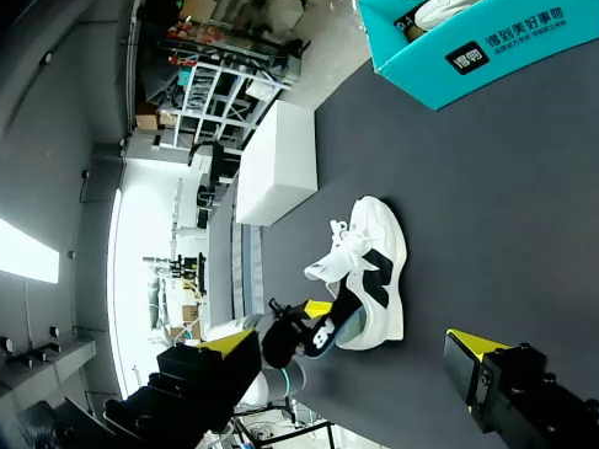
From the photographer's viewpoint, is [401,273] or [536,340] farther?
[401,273]

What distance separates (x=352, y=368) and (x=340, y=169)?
50.0 centimetres

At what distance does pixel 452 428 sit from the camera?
283 millimetres

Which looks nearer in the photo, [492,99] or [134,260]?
[492,99]

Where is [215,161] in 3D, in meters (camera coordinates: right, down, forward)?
(-1.244, -0.907, 3.572)

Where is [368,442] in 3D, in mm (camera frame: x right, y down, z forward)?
(423, 1648, 1392)

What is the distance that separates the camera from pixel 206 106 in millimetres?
3572

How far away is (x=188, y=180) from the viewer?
4.552 metres

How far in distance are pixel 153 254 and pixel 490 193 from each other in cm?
485.4

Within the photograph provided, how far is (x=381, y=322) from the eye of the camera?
402 mm

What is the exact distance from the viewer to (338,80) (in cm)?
224.0

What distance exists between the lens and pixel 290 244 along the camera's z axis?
0.869 meters

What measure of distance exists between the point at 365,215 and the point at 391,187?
0.085 meters

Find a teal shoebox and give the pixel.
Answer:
(495, 28)

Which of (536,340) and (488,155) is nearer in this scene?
(536,340)

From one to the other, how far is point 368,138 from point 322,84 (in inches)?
92.75

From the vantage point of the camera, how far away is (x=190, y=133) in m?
4.856

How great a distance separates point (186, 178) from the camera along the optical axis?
4539mm

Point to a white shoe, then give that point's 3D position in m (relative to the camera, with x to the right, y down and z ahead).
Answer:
[368, 258], at (0.119, 0.060, 0.434)
